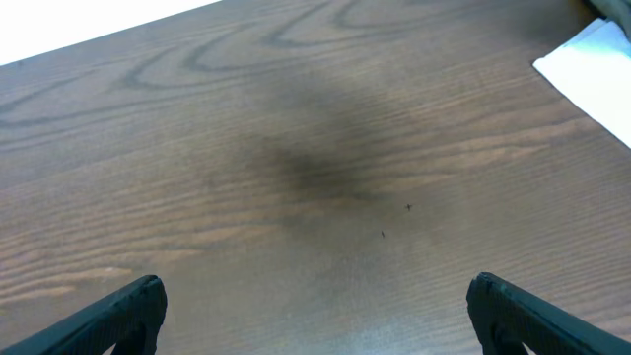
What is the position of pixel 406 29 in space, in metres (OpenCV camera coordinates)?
(0.112, -0.189, 0.404)

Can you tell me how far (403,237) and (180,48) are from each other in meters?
0.376

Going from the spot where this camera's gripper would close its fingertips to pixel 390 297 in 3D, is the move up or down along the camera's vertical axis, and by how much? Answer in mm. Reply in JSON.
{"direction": "down", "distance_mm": 74}

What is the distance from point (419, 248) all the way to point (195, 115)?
0.296 m

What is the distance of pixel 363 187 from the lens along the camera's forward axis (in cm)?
33.2

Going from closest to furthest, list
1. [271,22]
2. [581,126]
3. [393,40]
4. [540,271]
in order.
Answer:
[540,271] < [581,126] < [393,40] < [271,22]

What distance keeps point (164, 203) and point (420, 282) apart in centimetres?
27.7

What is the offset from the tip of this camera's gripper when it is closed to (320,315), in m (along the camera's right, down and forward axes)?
(0.003, 0.091, 0.196)

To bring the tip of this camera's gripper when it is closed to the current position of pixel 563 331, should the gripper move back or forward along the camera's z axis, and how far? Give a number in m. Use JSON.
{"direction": "back", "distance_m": 0.032}

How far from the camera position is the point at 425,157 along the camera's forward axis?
0.338m

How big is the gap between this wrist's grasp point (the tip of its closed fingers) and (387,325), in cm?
21.9

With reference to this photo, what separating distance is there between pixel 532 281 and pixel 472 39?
0.922 ft

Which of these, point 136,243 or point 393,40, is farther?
point 393,40

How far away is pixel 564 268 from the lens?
0.284 meters

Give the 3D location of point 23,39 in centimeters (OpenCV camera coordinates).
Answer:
(-41.6, -19.5, 44.8)

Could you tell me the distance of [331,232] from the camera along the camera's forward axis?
1.045ft

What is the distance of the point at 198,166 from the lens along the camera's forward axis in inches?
14.25

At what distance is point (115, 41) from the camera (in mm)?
450

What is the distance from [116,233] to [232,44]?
10.66 inches

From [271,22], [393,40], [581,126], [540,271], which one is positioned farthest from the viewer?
[271,22]

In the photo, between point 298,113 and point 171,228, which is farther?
point 298,113

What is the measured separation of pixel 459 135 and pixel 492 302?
0.292 metres

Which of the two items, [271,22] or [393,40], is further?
[271,22]

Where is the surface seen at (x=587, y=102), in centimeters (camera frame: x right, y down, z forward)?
(28.7, -8.1, 33.8)

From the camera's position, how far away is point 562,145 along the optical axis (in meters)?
0.326

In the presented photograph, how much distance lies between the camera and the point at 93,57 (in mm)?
443

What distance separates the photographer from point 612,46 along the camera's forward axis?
1.156ft
